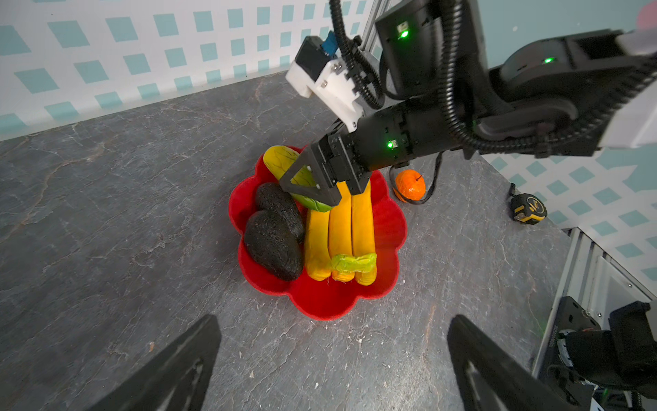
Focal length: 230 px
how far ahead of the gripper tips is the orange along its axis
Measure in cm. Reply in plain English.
The orange lies ahead of the gripper tips, along the gripper axis, by 32.3 cm.
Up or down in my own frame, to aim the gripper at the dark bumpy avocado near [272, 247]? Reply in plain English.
For pointing at the dark bumpy avocado near [272, 247], the required vertical shift in the gripper's own frame is down.
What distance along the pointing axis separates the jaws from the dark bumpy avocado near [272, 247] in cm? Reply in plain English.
The approach-axis offset between the TCP and the dark bumpy avocado near [272, 247] is 15.4 cm.
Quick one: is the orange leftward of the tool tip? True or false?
false
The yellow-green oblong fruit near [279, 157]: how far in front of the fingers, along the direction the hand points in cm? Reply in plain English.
Only counting the approach direction, the yellow-green oblong fruit near [279, 157] is forward of the fingertip plane by 26.7 cm.
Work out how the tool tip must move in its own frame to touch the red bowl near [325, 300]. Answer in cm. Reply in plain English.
The TCP reaches the red bowl near [325, 300] after a tool-frame translation of 0.6 cm to the left, 14.4 cm down and 14.0 cm forward.
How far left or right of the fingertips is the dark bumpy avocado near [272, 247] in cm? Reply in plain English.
The side offset from the fingertips to the dark bumpy avocado near [272, 247] works out to 6.6 cm to the left.
